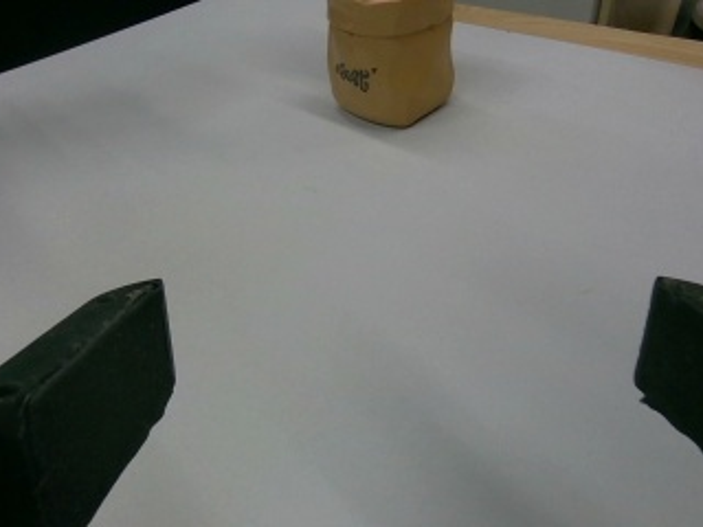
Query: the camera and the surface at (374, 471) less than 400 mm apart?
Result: yes
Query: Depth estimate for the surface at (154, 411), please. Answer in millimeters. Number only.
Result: 83
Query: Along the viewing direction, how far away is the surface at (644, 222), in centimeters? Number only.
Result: 21.7
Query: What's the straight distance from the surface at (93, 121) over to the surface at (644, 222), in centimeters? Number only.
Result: 39.5
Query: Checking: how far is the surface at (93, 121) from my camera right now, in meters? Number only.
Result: 0.387
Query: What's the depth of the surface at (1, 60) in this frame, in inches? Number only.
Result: 22.4
